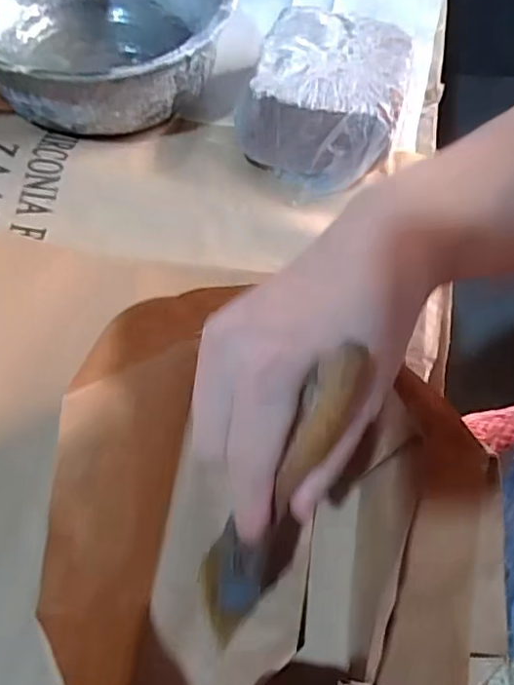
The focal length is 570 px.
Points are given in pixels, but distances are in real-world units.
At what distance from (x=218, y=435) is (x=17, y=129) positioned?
38.7 centimetres

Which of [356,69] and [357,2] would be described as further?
[357,2]

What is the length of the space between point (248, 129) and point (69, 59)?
187 millimetres

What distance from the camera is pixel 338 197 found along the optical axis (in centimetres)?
45.6

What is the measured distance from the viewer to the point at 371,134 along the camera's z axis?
434mm

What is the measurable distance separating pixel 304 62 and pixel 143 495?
1.131 ft

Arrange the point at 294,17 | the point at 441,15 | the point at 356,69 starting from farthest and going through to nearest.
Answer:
the point at 441,15 → the point at 294,17 → the point at 356,69

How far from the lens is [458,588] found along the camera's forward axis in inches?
8.91

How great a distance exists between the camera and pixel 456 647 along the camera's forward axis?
0.702 feet

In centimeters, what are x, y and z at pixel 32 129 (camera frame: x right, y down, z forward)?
(-17.8, -16.4, 50.1)

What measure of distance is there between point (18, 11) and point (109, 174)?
0.211 metres

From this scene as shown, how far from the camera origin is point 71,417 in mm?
268

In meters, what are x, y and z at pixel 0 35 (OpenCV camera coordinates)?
(-0.213, -0.250, 0.538)

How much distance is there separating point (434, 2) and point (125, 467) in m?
0.596

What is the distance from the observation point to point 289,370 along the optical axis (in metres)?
0.193

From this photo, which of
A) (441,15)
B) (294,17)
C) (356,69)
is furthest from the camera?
(441,15)

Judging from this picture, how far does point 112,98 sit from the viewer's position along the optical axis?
17.76 inches

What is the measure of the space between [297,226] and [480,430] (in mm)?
219

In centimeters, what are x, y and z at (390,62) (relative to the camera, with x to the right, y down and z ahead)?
(10.7, -20.8, 46.9)

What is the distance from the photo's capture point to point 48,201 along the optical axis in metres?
0.455

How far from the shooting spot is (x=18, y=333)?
354 mm

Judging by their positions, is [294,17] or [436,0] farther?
[436,0]
